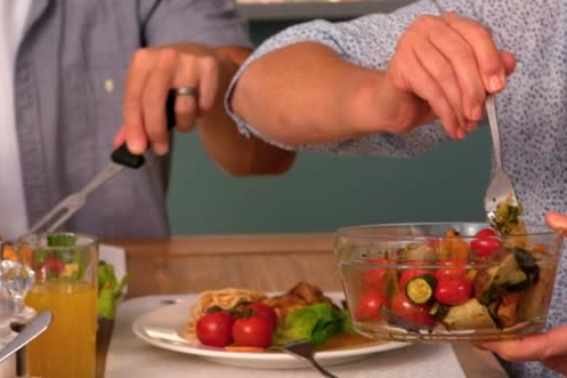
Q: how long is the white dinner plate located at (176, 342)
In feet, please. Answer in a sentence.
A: My estimate is 0.9 feet.
